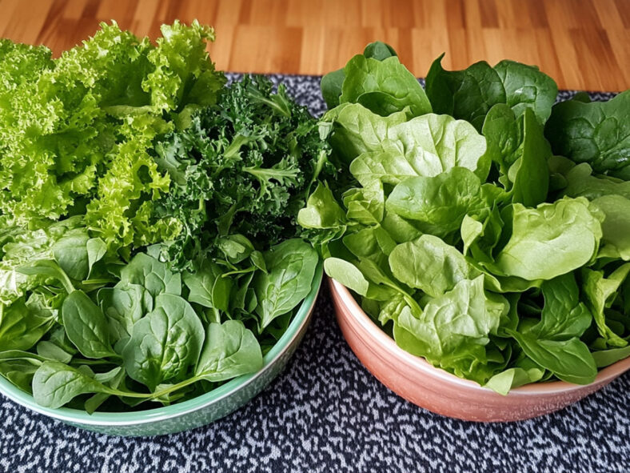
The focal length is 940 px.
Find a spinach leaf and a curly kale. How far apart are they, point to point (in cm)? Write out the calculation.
Spinach leaf: at (490, 90), depth: about 68.7 cm
Curly kale: at (239, 170), depth: about 65.3 cm
Offset in the image plane: about 19.1 cm
Depth offset = 68.7 - 65.3 = 3.4 cm
Distance = sqrt(offset in the image plane^2 + depth offset^2) = sqrt(19.1^2 + 3.4^2) = 19.4 cm
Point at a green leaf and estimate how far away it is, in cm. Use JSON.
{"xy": [409, 139], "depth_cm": 64.7}
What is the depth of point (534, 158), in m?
0.608
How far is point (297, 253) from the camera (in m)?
0.675
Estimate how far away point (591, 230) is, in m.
0.571
